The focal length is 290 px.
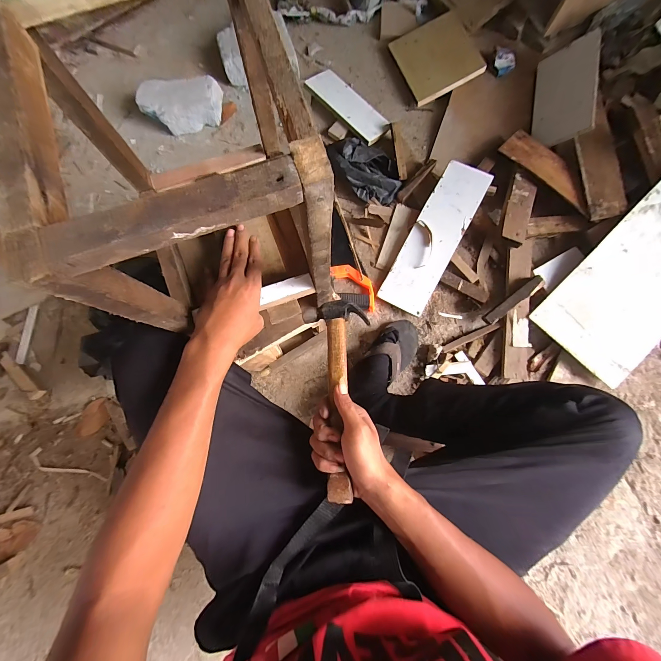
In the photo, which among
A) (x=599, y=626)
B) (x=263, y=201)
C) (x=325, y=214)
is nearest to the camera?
(x=263, y=201)

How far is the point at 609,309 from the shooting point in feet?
2.232

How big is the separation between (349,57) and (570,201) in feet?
2.519

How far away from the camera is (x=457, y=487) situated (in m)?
0.395

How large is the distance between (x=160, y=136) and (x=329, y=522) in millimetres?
1057

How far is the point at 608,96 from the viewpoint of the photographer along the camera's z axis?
846 mm

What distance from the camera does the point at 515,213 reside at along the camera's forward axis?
72.8 centimetres

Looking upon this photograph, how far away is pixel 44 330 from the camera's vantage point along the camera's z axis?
733mm

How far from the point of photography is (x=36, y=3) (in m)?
0.223

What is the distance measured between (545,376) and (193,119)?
1171 millimetres

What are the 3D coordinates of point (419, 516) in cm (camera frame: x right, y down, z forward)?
(10.0, 20.8, 32.1)

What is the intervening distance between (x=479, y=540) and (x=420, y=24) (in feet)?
4.246

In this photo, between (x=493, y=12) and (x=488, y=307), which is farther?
(x=493, y=12)

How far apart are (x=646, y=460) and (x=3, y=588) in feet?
5.168

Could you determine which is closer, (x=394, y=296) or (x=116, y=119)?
(x=394, y=296)

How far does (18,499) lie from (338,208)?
3.605ft

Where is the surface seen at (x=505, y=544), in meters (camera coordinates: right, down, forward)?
(0.224, 0.275, 0.369)

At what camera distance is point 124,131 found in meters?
0.857

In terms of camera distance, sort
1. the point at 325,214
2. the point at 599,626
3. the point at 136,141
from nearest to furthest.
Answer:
the point at 325,214, the point at 599,626, the point at 136,141

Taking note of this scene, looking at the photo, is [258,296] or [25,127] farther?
[258,296]

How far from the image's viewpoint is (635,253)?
673mm

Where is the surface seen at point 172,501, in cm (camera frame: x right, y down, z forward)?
(-15.0, 16.2, 27.3)

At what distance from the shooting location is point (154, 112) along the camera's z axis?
0.773m
